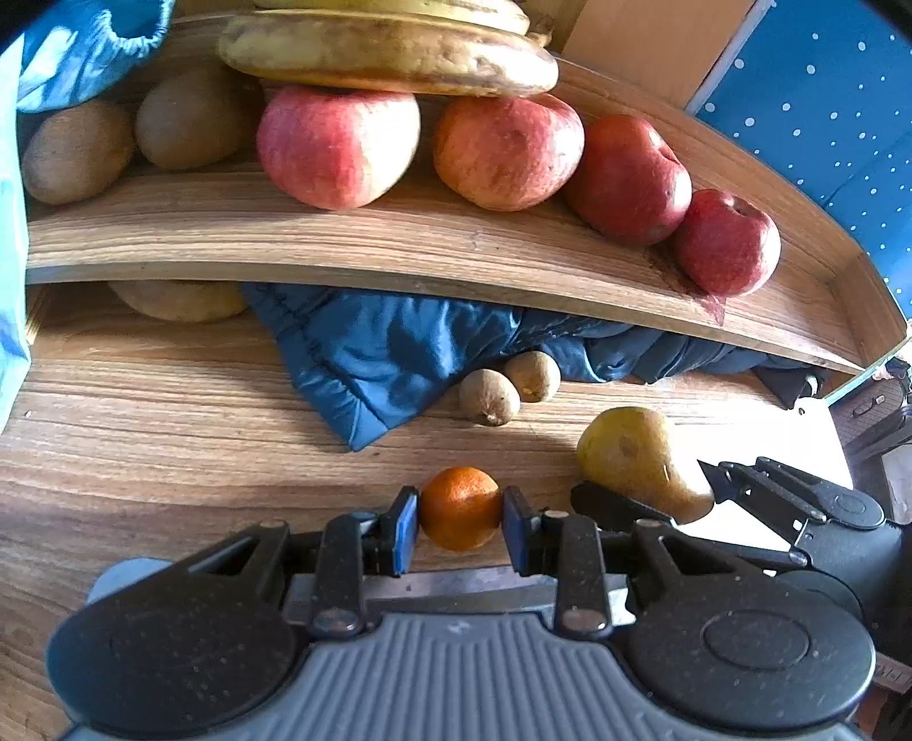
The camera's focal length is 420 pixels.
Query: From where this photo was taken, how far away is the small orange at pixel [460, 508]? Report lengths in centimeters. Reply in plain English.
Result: The distance between the lens and the small orange at pixel [460, 508] is 14.0 centimeters.
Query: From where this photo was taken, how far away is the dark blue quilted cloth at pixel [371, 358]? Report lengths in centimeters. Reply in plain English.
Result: The distance between the lens and the dark blue quilted cloth at pixel [371, 358] is 18.2 centimeters.
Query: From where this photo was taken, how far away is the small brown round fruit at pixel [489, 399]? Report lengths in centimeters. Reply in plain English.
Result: The distance between the lens and the small brown round fruit at pixel [489, 399] is 19.2 centimeters.
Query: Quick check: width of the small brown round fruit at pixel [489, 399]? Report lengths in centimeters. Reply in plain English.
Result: The breadth of the small brown round fruit at pixel [489, 399] is about 2.8 centimeters.
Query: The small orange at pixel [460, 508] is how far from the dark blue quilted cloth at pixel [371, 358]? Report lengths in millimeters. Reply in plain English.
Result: The dark blue quilted cloth at pixel [371, 358] and the small orange at pixel [460, 508] are 79 millimeters apart.
